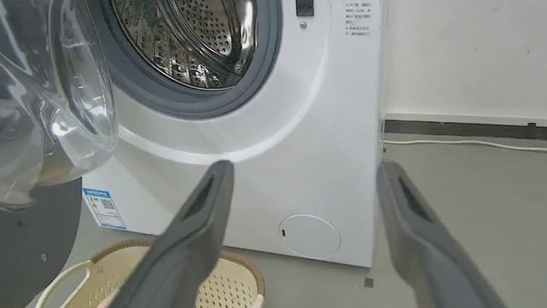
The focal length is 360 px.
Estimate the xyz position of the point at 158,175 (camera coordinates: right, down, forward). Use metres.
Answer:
(-0.210, 0.039, 0.670)

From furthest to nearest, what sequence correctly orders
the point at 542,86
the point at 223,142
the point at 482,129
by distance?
the point at 482,129
the point at 542,86
the point at 223,142

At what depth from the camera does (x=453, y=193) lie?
0.823 m

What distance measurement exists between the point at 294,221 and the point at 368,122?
239 mm

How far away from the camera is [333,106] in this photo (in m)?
0.484

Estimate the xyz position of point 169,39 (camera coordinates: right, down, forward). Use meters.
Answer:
(-0.220, -0.243, 0.768)

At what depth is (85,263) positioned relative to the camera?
56.5cm

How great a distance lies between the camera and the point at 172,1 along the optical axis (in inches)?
30.74

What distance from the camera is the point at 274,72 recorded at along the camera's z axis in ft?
1.660

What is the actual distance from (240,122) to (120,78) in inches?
8.22

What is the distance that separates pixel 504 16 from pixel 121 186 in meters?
0.936

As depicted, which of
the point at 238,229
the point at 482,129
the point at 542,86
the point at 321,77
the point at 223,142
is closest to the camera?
the point at 321,77

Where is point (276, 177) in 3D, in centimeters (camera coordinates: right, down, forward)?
(0.5, 3.8, 58.7)

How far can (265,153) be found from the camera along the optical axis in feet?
1.856

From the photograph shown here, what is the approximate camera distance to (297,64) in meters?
0.487

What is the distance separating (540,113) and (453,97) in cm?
22.6

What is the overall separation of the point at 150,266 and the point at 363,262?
0.621m

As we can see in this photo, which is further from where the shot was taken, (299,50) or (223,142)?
(223,142)

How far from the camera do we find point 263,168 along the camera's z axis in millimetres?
583

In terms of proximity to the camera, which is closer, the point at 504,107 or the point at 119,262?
the point at 119,262

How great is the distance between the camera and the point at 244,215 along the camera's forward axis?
66.0 centimetres

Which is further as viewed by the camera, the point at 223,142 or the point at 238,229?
the point at 238,229

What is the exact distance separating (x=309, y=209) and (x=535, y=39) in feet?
2.333
